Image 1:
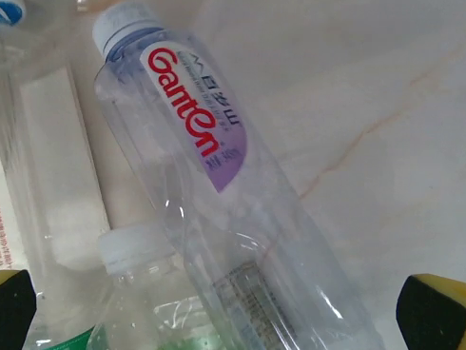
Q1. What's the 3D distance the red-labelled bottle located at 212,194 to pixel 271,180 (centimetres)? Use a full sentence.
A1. The direct distance between the red-labelled bottle located at 212,194 and pixel 271,180 works out to 4.9 cm.

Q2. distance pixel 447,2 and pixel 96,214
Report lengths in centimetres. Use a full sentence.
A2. The distance separating pixel 447,2 and pixel 96,214 is roughly 20.0 cm.

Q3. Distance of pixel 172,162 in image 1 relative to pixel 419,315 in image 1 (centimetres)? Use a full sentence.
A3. A string stretched from pixel 419,315 in image 1 to pixel 172,162 in image 1 would measure 9.7 cm.

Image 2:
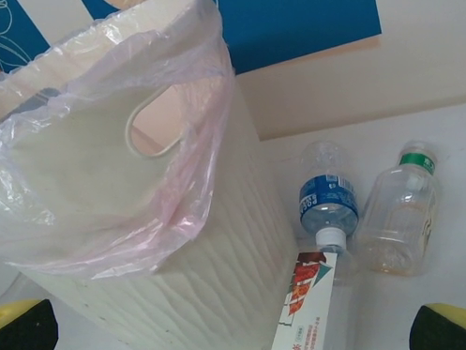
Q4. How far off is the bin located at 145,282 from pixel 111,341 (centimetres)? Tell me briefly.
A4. Straight-line distance, pixel 111,341 to the bin located at 145,282: 24.9 cm.

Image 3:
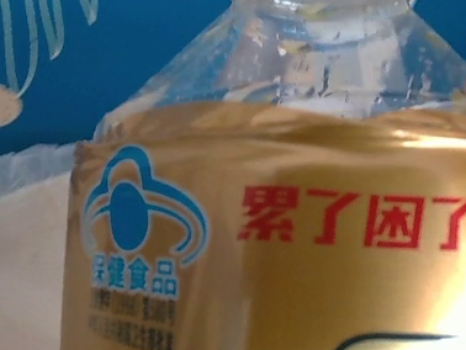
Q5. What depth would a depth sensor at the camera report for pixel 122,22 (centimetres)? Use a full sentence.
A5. The distance from the camera to pixel 122,22 is 34.9 cm.

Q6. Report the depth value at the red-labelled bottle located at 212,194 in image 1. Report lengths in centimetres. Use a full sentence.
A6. The red-labelled bottle located at 212,194 in image 1 is at a depth of 14.1 cm.

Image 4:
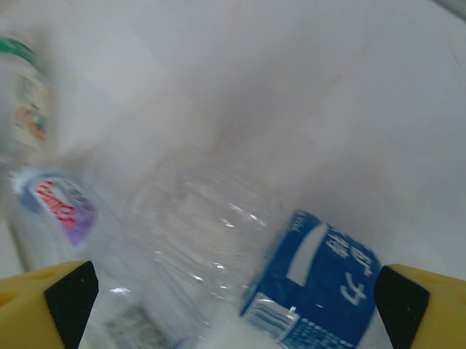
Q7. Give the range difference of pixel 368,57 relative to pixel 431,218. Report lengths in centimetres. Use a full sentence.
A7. How much farther pixel 368,57 is than pixel 431,218 from the camera: 4.1 cm.

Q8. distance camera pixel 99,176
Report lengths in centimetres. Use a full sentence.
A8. The z-distance from the camera to pixel 99,176 is 24.6 cm.

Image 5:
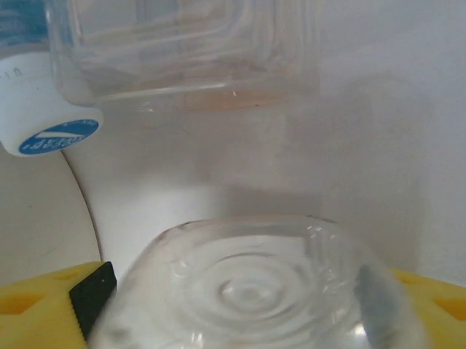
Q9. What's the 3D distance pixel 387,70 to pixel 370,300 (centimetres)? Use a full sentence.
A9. Measured in 3D, the distance from pixel 387,70 to pixel 370,300 is 7.1 cm.

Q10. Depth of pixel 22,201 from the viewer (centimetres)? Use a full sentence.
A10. From the lens, pixel 22,201 is about 10.4 cm away.

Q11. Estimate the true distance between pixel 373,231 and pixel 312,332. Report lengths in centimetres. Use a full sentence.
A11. The actual distance between pixel 373,231 and pixel 312,332 is close to 4.6 cm.

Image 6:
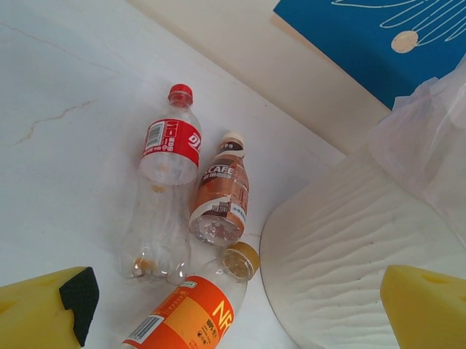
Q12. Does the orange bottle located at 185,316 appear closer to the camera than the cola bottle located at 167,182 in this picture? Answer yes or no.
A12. Yes

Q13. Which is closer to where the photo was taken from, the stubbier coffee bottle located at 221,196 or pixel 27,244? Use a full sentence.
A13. Comparing how far the stubbier coffee bottle located at 221,196 and pixel 27,244 are from the camera, the nearer is pixel 27,244.

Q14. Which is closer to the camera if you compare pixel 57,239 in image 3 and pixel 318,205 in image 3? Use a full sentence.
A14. Of pixel 318,205 in image 3 and pixel 57,239 in image 3, the one nearer the lens is pixel 318,205 in image 3.

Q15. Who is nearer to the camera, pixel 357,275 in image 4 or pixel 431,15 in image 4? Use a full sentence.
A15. Weighing pixel 357,275 in image 4 against pixel 431,15 in image 4 for camera distance, the nearer is pixel 357,275 in image 4.

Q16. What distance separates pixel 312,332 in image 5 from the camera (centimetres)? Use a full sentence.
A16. The distance between the camera and pixel 312,332 in image 5 comes out to 11.0 cm.

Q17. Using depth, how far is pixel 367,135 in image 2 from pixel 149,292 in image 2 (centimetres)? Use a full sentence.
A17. The estimated distance from pixel 149,292 in image 2 to pixel 367,135 in image 2 is 41.1 cm.

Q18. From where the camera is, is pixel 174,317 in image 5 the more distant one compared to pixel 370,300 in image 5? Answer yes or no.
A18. Yes

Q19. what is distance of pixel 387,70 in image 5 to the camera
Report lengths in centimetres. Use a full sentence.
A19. Pixel 387,70 in image 5 appears at a camera distance of 9.0 cm.

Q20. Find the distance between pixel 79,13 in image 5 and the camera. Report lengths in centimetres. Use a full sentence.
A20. The photo places pixel 79,13 in image 5 at a depth of 11.0 cm.

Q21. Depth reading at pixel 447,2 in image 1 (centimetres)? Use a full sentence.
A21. From the lens, pixel 447,2 in image 1 is about 15.8 cm away.

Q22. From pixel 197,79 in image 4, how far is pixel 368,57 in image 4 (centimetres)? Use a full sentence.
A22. The estimated distance from pixel 368,57 in image 4 to pixel 197,79 in image 4 is 13.5 cm.

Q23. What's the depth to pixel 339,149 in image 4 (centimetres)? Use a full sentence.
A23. The camera is separated from pixel 339,149 in image 4 by 19.2 cm.

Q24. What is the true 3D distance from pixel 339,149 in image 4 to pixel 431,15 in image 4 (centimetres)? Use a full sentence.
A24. The real-world distance between pixel 339,149 in image 4 and pixel 431,15 in image 4 is approximately 11.9 cm.

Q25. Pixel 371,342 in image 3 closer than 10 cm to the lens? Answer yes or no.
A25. Yes

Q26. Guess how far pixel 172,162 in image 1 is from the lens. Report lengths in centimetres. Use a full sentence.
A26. Pixel 172,162 in image 1 has a depth from the camera of 14.9 cm.

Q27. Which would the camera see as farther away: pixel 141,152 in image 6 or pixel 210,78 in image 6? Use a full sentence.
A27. Measured from the camera, the farther of pixel 141,152 in image 6 and pixel 210,78 in image 6 is pixel 210,78 in image 6.

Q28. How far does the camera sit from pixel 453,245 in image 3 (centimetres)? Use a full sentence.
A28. The distance between the camera and pixel 453,245 in image 3 comes out to 5.0 cm.

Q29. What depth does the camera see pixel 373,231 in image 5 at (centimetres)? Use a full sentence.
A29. The camera depth at pixel 373,231 in image 5 is 9.8 cm.

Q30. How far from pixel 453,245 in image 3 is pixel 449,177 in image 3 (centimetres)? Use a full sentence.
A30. A straight line from pixel 449,177 in image 3 to pixel 453,245 in image 3 would be 0.8 cm long.

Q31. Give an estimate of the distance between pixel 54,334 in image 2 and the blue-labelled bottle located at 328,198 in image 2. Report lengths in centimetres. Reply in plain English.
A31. Straight-line distance, pixel 54,334 in image 2 to the blue-labelled bottle located at 328,198 in image 2: 33.8 cm.

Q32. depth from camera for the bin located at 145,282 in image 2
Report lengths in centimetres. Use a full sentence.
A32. Along the camera's viewing axis, the bin located at 145,282 in image 2 is 24.9 cm out.

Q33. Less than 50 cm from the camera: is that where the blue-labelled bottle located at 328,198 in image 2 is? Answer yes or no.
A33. Yes

